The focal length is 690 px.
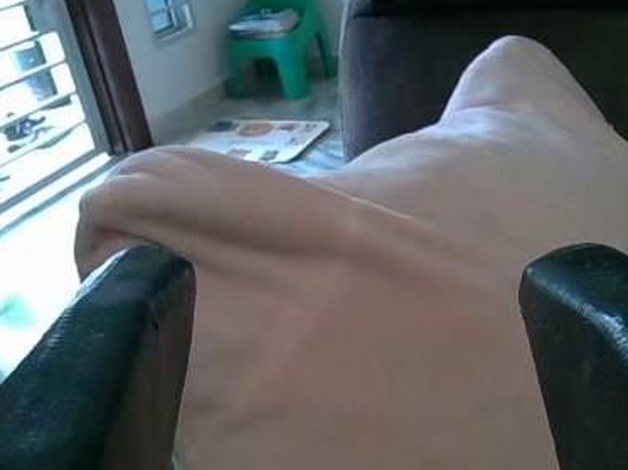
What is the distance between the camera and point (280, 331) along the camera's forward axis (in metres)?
0.25

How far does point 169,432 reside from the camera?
9.1cm

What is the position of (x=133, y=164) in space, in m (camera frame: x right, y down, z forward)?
(-0.073, -0.029, 0.279)

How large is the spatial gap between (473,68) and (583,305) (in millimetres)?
428

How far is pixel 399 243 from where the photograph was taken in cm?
27.0

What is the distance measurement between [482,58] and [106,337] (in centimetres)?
46.0

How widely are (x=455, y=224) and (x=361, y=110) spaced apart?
1.271ft

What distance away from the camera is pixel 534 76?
465mm

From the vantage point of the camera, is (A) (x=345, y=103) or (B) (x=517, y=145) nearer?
(B) (x=517, y=145)

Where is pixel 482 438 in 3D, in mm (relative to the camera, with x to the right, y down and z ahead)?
(61, 74, 248)

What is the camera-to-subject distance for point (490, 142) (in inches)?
14.91

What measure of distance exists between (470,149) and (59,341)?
0.31 m

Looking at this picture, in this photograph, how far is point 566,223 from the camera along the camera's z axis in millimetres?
327

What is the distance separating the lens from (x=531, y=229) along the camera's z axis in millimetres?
310

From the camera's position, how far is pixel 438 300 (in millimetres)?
263

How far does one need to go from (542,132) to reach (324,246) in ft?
0.69

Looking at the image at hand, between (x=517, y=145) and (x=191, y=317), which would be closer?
(x=191, y=317)

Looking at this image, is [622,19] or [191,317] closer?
[191,317]

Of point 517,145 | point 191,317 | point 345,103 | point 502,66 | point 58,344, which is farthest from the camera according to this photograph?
point 345,103

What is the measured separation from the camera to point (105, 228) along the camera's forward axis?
0.27 metres

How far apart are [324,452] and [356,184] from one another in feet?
0.38

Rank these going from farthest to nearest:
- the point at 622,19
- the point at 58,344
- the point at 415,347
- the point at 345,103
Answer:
the point at 345,103
the point at 622,19
the point at 415,347
the point at 58,344

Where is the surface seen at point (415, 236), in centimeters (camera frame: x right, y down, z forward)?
(4.1, 0.1, 27.5)
